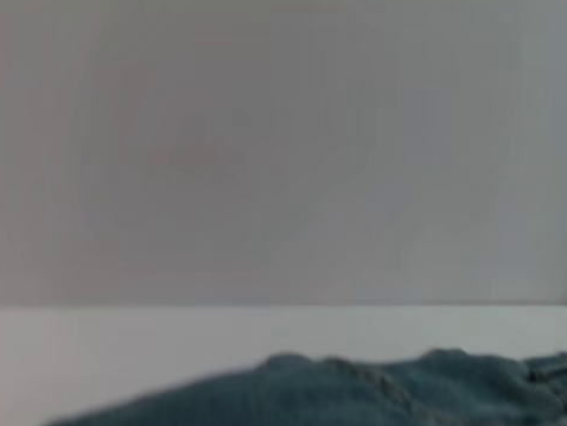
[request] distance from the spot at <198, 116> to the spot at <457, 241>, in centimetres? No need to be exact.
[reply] 28 cm
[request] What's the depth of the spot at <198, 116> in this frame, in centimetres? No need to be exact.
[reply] 44 cm
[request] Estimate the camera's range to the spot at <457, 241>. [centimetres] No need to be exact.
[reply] 62 cm
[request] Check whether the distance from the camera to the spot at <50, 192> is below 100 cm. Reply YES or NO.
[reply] YES
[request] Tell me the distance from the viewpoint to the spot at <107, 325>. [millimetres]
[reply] 425 mm
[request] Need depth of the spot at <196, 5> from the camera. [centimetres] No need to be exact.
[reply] 42 cm
